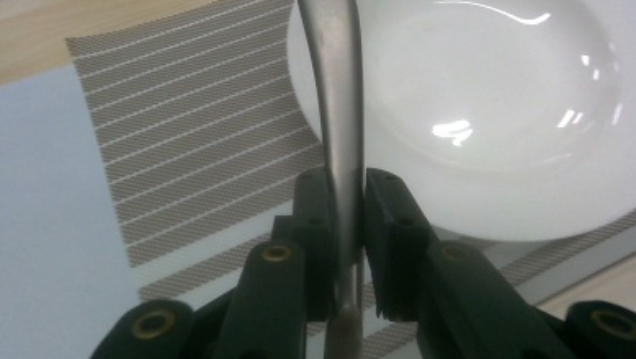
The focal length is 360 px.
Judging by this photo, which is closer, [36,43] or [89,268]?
[89,268]

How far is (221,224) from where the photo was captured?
0.19 m

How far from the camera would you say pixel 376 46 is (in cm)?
21.6

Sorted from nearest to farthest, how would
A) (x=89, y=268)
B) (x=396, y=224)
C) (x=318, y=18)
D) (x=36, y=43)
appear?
1. (x=396, y=224)
2. (x=318, y=18)
3. (x=89, y=268)
4. (x=36, y=43)

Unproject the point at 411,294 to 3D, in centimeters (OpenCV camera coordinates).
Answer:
(2.0, 2.5, 7.7)

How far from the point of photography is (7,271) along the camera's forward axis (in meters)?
0.18

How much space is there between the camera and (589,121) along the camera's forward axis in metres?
0.19

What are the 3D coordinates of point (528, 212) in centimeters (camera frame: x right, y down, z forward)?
(9.7, 1.5, 16.4)

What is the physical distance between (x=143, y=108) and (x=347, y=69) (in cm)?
16.3

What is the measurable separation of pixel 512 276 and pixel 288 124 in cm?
14.6

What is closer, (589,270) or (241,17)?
(589,270)

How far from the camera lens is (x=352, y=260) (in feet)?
0.30

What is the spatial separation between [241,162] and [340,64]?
119mm

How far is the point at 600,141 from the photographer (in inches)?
7.23

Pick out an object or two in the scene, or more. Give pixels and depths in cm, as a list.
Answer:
- white plate [489,103]: 21.0 cm
- slim metal utensil [334,87]: 9.4 cm

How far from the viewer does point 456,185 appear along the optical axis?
176mm

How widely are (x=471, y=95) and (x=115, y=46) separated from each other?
224mm

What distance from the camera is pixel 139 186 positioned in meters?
0.19
